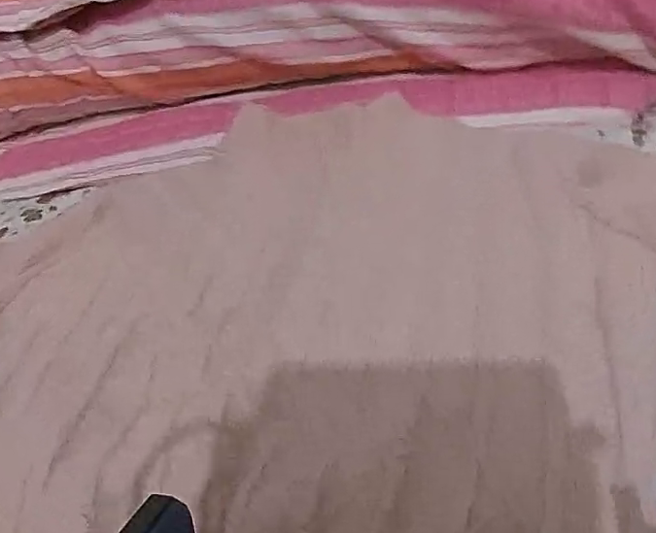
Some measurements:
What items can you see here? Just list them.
sweater, striped fabric, dark gripper tip

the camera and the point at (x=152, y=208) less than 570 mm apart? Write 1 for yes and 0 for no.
1

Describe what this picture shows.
A pale pinkish-beige high-necked top is spread out flat below a striped pink, white and orange cloth, with a shadow across its lower part and a dark tip at the bottom edge.

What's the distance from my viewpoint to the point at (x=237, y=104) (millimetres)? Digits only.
531

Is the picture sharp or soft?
soft and a bit blurry

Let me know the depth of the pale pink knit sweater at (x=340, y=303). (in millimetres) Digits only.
271

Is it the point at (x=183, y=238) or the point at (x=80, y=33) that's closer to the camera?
point at (x=183, y=238)

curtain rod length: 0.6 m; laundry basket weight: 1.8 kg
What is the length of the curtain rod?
The curtain rod is 0.6 m long.

